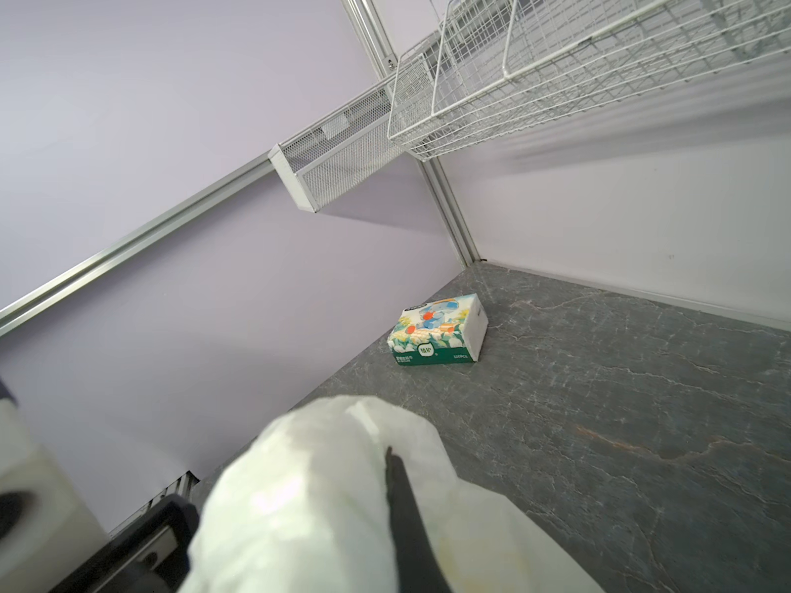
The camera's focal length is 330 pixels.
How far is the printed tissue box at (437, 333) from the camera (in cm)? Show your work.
Real size ~ 16.1 cm
Edge pixels: (387, 344), (487, 324)
Size in the image = sqrt((487 - 387)**2 + (344 - 324)**2) = 102 px
Distance from the camera = focal length * real size / size in the image = 330 * 16.1 / 102 = 52.1 cm
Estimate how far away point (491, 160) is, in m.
0.57
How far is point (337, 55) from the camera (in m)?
0.63
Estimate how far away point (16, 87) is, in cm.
47.7
